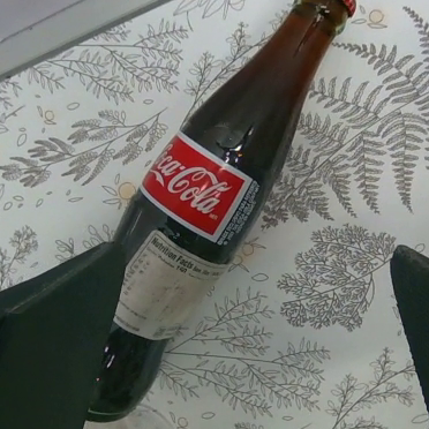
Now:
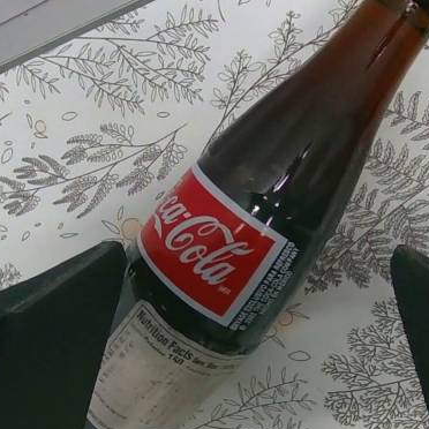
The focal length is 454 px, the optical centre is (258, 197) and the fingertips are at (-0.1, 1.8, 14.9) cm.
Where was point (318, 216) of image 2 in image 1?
[269, 162]
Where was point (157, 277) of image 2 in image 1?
[164, 213]
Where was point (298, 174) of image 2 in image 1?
[254, 136]
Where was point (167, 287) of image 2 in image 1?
[172, 219]
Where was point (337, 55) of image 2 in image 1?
[274, 52]
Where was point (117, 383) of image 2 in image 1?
[138, 292]
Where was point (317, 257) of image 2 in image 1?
[269, 200]
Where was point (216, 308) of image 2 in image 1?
[208, 229]
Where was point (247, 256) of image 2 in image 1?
[227, 192]
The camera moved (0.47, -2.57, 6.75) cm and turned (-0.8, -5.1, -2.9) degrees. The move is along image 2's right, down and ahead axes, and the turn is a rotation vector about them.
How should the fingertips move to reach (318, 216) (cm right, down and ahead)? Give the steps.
Match in image 1: (269, 162)
Lens distortion: small
Without the rotation = (269, 162) rotated by (0.8, 5.1, 2.9) degrees = (312, 157)
Parallax in y = 157 − 216 = -59 px
Pixels from centre = 157 − 197 = -40 px
Depth = (focal length × move down − pixels from centre × move ahead) ÷ parallax = (454 × (-2.57) − (-40) × 6.75) ÷ (-59) = (-1166.78 − (-270)) ÷ (-59) = -896.78 ÷ (-59) = 15.2 cm
Right of the camera = (x − centre x) × depth ÷ focal length = (318 − 258) × 15.2 ÷ 454 = 2.0 cm
Down from the camera = (y − centre y) × depth ÷ focal length = (216 − 197) × 15.2 ÷ 454 = 0.6 cm
From the fingertips = (right, down, depth) − fingertips = (2.0, 0.6, 15.2) − (-0.1, 1.8, 14.9) = (2.1, -1.2, 0.3) cm
Between the fingers? maybe
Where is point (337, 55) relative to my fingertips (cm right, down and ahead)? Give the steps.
Match in image 1: (274, 52)
Lens distortion: small
Without the rotation = (274, 52) rotated by (0.8, 5.1, 2.9) degrees = (322, 46)
Parallax in x = 322 − 337 = -15 px
Pixels from centre = 322 − 258 = 64 px
Depth = (focal length × move right − pixels from centre × move ahead) ÷ parallax = (454 × 0.47 − 64 × 6.75) ÷ (-15) = (213.38 − 432) ÷ (-15) = -218.62 ÷ (-15) = 14.6 cm
Right of the camera = (x − centre x) × depth ÷ focal length = (337 − 258) × 14.6 ÷ 454 = 2.5 cm
Down from the camera = (y − centre y) × depth ÷ focal length = (55 − 197) × 14.6 ÷ 454 = -4.6 cm
From the fingertips = (right, down, depth) − fingertips = (2.5, -4.6, 14.6) − (-0.1, 1.8, 14.9) = (2.6, -6.4, -0.3) cm
Between the fingers? no
